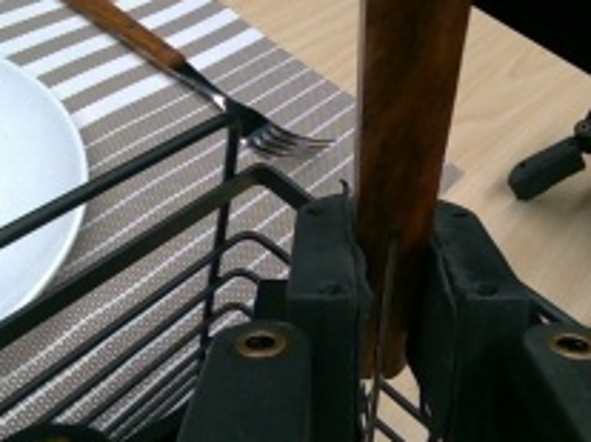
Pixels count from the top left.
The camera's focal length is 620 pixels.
(1) i need the depth for the spot at (x=429, y=346)
Solution: About 8.8 cm.
(2) In three-dimensional space, how far apart are the spot at (x=546, y=360) and the spot at (x=64, y=64)?
Solution: About 32.8 cm.
(3) Point to a brown wooden utensil handle, then give the depth in cm.
Solution: (x=421, y=35), 6.7 cm
